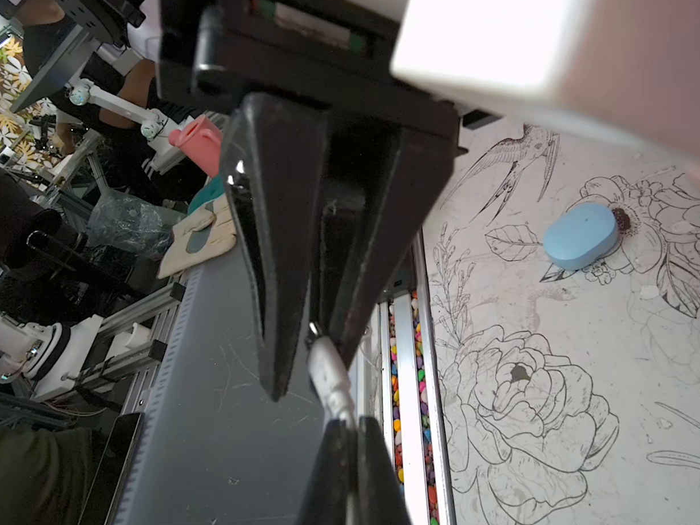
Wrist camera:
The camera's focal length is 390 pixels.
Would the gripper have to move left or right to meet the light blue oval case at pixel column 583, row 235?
right
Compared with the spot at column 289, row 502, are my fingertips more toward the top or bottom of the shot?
top
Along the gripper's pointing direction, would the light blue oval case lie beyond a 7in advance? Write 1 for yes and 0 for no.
1
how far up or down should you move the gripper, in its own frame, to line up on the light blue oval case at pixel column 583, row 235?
down 2.6in
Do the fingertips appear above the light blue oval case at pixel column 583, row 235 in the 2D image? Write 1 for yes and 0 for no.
0
